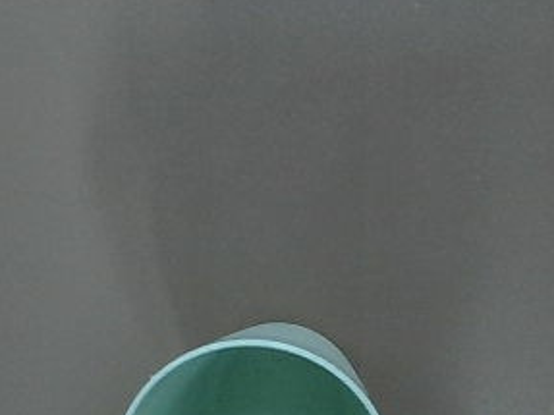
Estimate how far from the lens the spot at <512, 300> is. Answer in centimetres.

About 31.1 centimetres.

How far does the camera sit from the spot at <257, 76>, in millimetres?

The spot at <257, 76> sits about 313 millimetres away.

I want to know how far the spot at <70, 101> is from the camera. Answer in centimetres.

I'd say 31.7 centimetres.

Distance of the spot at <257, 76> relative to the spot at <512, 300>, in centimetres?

That's roughly 11.7 centimetres.

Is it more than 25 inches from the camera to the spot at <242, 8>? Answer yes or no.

No.

